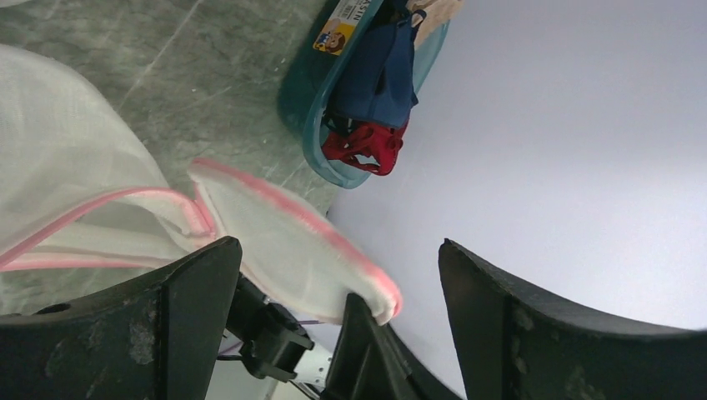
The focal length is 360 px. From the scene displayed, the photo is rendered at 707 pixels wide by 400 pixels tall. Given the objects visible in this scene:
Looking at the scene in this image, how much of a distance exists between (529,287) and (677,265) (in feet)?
2.097

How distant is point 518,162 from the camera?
63.4cm

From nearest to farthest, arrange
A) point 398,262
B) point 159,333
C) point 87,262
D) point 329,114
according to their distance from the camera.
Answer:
point 159,333 → point 87,262 → point 329,114 → point 398,262

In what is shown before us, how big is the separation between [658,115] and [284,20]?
57.1 cm

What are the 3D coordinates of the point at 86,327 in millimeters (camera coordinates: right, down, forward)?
(-48, 22, 64)

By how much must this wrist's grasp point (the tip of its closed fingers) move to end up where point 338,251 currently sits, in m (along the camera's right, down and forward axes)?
(-0.001, 0.008, 0.035)

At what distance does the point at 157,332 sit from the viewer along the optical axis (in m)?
0.086

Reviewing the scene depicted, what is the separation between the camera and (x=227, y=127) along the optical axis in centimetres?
41.3

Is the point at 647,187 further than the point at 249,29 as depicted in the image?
Yes

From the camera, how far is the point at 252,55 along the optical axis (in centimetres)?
39.9

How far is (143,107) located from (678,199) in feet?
2.365

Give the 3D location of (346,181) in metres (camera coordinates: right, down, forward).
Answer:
(-0.009, -0.032, 0.552)

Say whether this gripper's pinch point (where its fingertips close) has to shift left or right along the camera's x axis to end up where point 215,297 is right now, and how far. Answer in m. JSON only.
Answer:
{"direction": "left", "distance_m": 0.041}

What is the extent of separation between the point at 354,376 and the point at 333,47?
35.1 centimetres

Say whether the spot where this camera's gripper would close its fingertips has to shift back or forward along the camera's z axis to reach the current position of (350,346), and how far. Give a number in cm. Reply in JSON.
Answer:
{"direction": "forward", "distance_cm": 10.9}

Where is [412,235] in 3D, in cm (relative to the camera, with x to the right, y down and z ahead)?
(11.9, 6.6, 72.2)

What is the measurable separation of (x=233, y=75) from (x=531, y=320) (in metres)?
0.392

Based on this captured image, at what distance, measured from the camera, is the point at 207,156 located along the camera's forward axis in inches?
15.97

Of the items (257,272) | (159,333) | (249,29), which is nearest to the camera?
(159,333)

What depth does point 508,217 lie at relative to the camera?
25.34 inches

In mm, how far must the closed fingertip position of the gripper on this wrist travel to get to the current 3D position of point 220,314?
52

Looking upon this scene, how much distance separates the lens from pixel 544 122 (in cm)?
61.4

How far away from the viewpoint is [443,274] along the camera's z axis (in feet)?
0.455

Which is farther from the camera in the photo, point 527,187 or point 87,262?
point 527,187

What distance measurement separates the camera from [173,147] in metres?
0.364

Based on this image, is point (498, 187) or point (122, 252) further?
point (498, 187)

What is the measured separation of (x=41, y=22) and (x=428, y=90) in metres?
0.590
